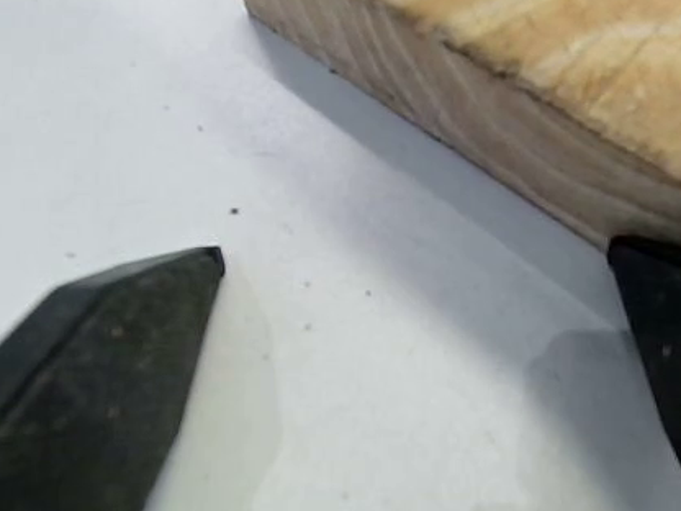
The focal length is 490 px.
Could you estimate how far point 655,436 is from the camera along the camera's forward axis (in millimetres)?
83

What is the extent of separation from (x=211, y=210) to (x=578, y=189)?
79mm

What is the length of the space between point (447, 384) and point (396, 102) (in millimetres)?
70

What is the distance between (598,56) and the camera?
0.087 meters

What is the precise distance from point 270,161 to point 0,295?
64mm

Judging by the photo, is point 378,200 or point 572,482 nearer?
point 572,482

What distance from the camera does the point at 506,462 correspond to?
0.084 metres

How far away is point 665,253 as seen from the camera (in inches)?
2.93

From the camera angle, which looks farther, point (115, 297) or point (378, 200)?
point (378, 200)

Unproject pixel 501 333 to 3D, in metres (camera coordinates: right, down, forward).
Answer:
(0.032, 0.015, 0.096)

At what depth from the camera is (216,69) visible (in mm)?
144

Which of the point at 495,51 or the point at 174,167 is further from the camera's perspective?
the point at 174,167

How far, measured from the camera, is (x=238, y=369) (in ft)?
0.316

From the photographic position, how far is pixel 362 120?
129 millimetres

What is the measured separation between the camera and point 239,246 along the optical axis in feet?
0.364

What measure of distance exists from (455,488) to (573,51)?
8.1cm

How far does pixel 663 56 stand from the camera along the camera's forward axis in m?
0.086

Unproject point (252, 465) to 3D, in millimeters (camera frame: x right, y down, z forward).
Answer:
(-15, 36, 87)

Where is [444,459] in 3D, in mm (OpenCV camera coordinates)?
(18, 35, 85)

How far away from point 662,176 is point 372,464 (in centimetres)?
6.8

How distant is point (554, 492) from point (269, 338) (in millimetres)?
57
